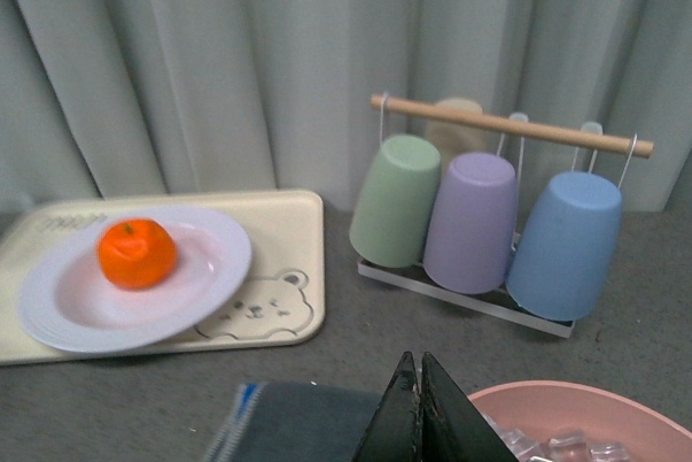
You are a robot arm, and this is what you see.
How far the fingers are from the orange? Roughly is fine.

416 millimeters away.

